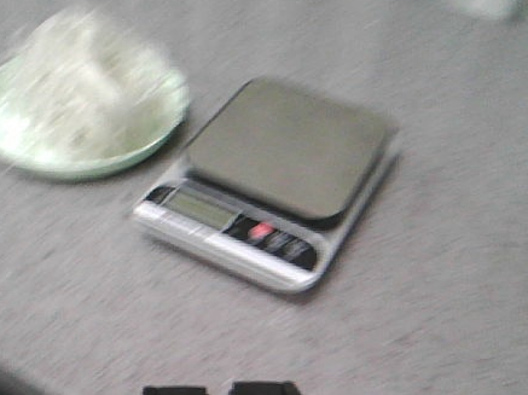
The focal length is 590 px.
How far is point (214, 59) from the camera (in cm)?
62.6
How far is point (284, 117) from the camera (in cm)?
49.5
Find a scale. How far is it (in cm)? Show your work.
Pixel: (264, 196)
Edge pixels: (199, 131), (351, 227)
Size in pixels = √((351 - 199)² + (227 - 131)²) = 180 px
Physical size ≈ 14.2 cm
Depth = focal length · physical size / size in pixels = 590 · 14.2 / 180 = 46.5 cm
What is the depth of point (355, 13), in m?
0.70
